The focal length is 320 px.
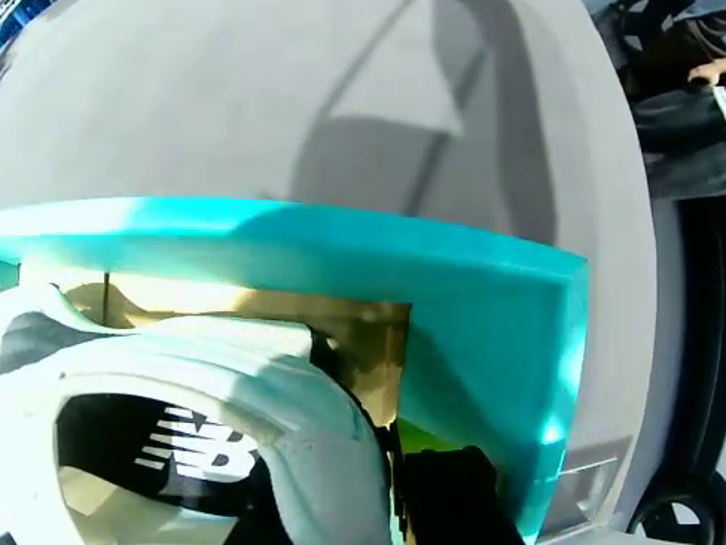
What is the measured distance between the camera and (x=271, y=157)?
0.646 ft

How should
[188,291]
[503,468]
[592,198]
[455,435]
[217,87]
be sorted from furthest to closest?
[592,198] > [217,87] > [188,291] > [455,435] > [503,468]

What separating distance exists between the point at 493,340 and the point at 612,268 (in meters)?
0.229

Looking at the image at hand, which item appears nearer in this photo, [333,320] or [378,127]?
[333,320]

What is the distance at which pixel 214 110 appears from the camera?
197 millimetres

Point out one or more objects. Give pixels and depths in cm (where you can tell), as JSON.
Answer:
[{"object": "white shoe", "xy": [189, 426]}, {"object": "shoebox wall", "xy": [493, 352], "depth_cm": 8.1}]

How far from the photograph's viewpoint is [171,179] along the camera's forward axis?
0.189 meters

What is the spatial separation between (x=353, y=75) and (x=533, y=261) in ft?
0.728

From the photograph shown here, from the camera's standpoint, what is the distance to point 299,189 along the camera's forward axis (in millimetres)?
196

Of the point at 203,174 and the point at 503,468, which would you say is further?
the point at 203,174

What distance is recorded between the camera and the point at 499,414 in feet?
0.234

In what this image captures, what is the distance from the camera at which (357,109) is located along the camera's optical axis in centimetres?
20.7

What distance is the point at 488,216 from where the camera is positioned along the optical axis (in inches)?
8.14

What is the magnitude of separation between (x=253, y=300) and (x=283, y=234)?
14.1cm

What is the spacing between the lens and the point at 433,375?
0.422ft

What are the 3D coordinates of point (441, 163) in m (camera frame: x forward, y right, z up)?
(0.208, 0.053, 0.078)

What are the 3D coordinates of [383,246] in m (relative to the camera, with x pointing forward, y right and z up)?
(0.051, 0.003, 0.004)

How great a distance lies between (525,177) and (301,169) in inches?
6.55
